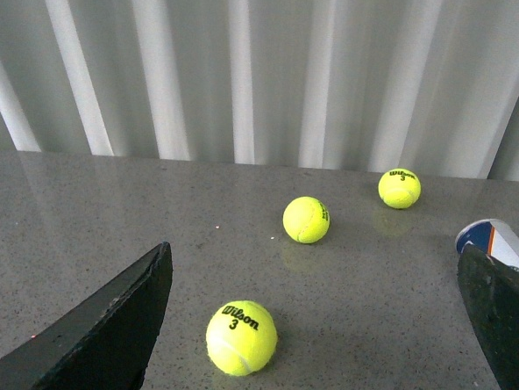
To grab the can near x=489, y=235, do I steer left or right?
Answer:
right
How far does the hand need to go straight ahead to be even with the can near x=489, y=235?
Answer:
239 millimetres
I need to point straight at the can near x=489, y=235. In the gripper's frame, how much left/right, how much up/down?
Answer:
right 233 millimetres / down 182 millimetres
